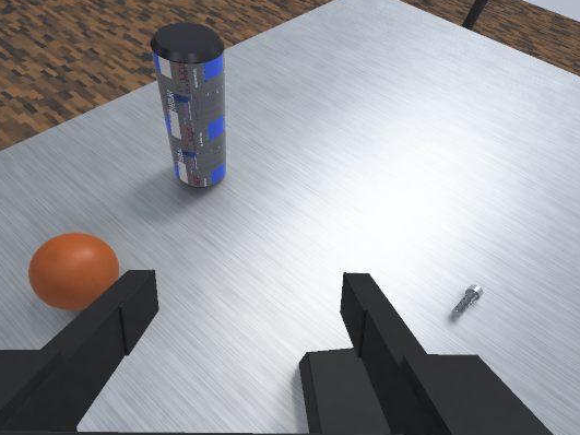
Operator: From the gripper's perspective, how far above or below its aim is the bolt? Measure in cm. Use a full sentence.
Robot: According to the wrist camera, the bolt sits relative to the claw's center line at 6.5 centimetres down.
Operator: For alignment with the ball, would you move the gripper left or right? Use a full sentence.
Robot: With the gripper as reference, the ball sits to the left.
Operator: how far the surface at 24,328 from gripper fingers
Measure in cm. Use a full sentence.
Robot: The separation between the fingertips and the surface at 24,328 measures 19.6 centimetres.
Operator: what sideways move puts the gripper in line with the can? Measure in cm. Use a full sentence.
Robot: The left/right displacement of the can relative to the tool tip is 5.0 centimetres left.
Operator: Do the fingers need to come up or go down in the wrist cam's view to aim at the can? Use a full sentence.
Robot: To aim directly at the can, the end effector must shift, in its own camera frame, up.
